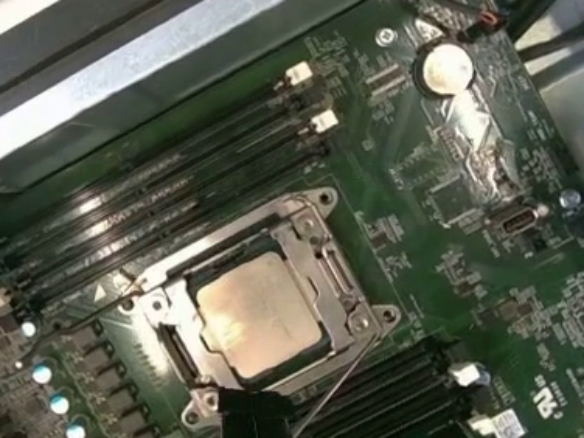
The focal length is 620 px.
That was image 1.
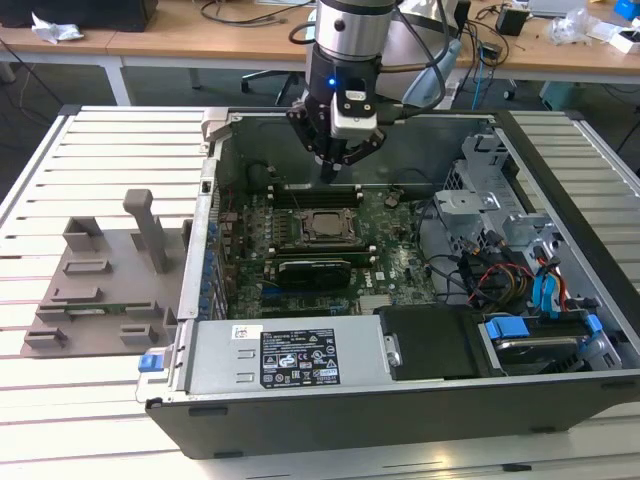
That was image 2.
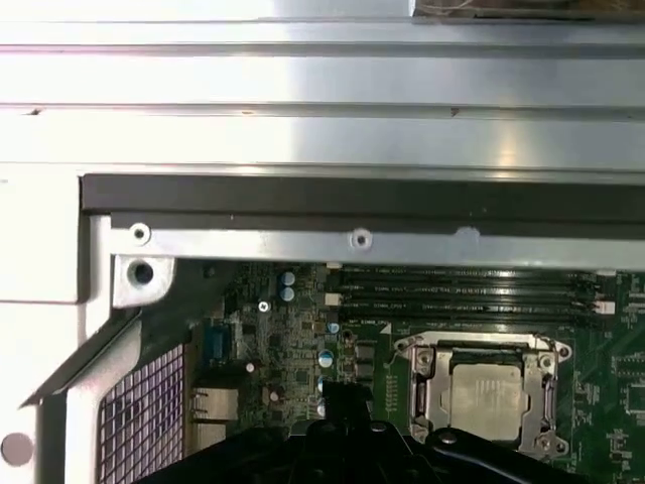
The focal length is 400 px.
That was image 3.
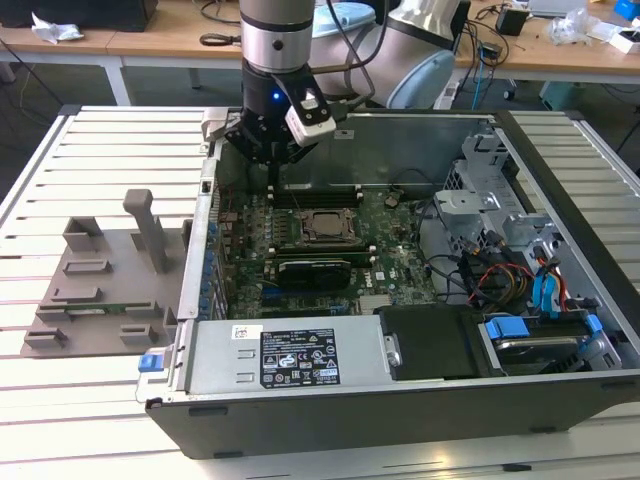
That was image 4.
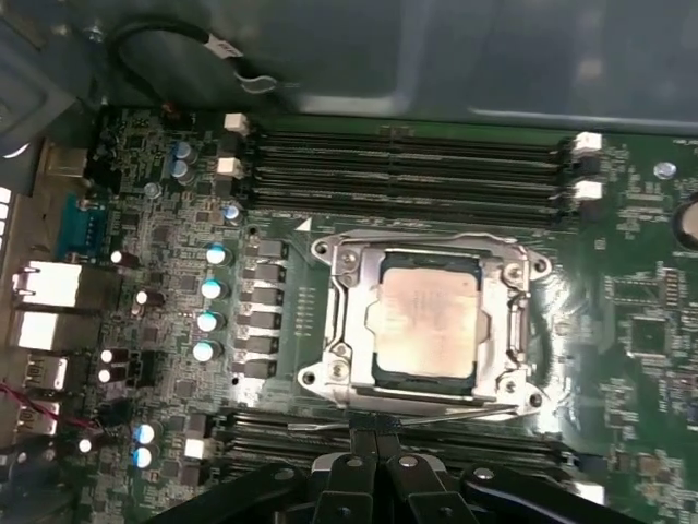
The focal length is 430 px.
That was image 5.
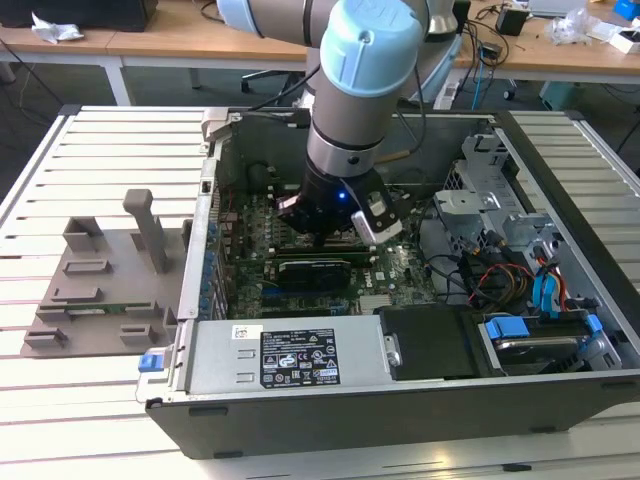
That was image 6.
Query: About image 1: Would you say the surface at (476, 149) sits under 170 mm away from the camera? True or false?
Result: false
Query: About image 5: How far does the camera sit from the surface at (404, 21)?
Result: around 142 mm
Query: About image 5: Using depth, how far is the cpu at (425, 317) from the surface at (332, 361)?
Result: around 43 mm
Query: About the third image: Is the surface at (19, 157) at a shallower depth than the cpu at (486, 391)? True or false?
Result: false
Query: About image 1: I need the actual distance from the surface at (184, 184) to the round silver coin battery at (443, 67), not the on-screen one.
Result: around 116 mm
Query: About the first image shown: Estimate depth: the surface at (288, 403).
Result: around 152 mm
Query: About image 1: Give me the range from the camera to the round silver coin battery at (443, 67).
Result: around 254 mm
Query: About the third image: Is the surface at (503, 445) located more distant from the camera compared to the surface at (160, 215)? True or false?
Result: true
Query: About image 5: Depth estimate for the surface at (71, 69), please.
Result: around 154 mm
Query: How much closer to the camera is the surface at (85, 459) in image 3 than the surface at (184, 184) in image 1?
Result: 148 mm
